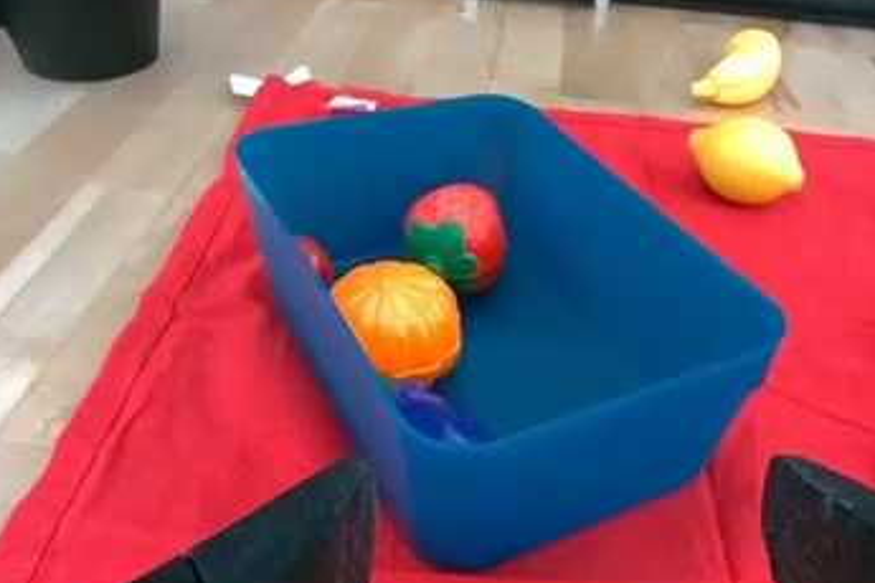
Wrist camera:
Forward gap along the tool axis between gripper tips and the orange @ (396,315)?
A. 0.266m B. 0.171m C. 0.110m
B. 0.171m
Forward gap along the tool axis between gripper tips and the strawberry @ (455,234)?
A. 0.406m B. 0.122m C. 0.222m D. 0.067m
C. 0.222m
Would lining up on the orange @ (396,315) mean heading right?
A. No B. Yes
A. No
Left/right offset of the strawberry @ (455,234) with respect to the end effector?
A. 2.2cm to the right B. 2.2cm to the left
B. 2.2cm to the left
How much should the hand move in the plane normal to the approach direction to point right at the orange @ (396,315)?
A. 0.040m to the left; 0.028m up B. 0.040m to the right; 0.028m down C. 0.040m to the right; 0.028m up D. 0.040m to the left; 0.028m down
D. 0.040m to the left; 0.028m down
